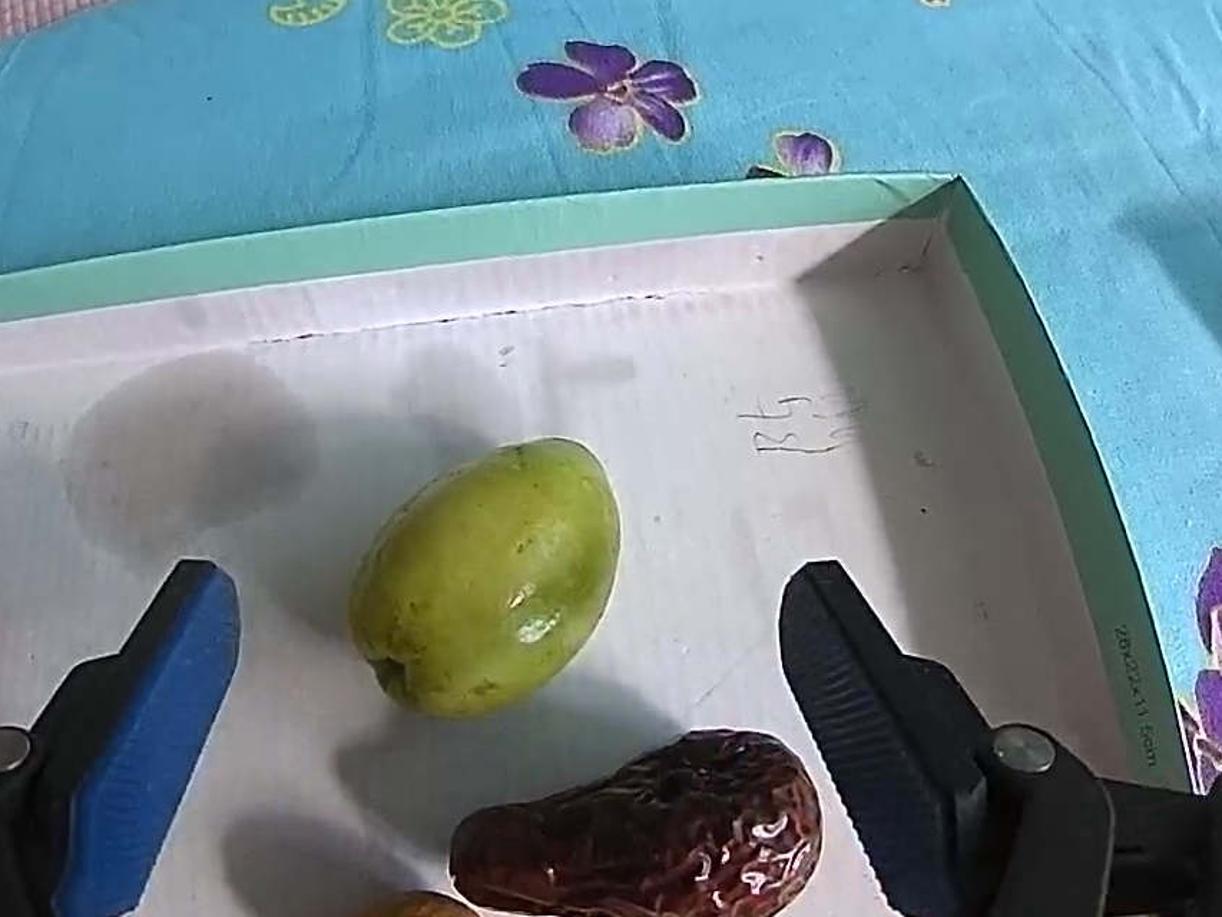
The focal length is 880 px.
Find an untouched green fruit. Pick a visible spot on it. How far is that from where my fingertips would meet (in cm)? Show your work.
Where the fingertips would meet: at (510, 585), depth ~ 12.9 cm
Untouched green fruit: at (487, 578), depth ~ 12.5 cm
Ahead = object depth - fingertip depth = 12.5 - 12.9 = -0.4 cm
Right of the fingertips ~ -0.3 cm
Down from the fingertips ~ -0.2 cm
Straight-line distance = sqrt(ahead**2 + right**2 + down**2) = sqrt((-0.4)**2 + (-0.3)**2 + (-0.2)**2) = 0.5 cm
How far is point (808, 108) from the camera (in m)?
0.229
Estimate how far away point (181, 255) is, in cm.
17.9
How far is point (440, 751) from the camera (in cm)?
14.5
